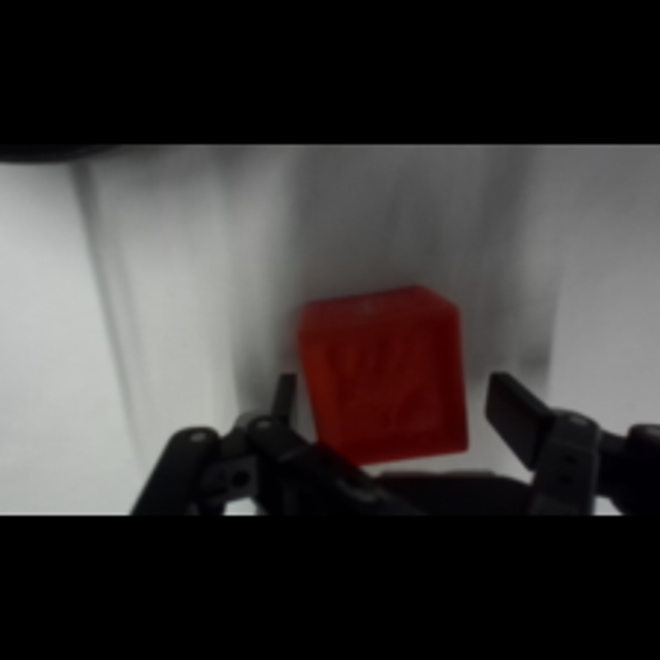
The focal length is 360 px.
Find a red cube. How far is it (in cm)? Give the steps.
Pixel: (384, 372)
Endpoints: (374, 297), (397, 460)
Apparent size = sqrt((397 - 374)**2 + (460 - 297)**2) = 165 px
Actual size ~ 6.7 cm
Distance = focal length * actual size / apparent size = 360 * 6.7 / 165 = 14.6 cm
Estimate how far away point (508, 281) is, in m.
0.163
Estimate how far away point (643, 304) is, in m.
0.165
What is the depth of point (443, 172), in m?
0.152
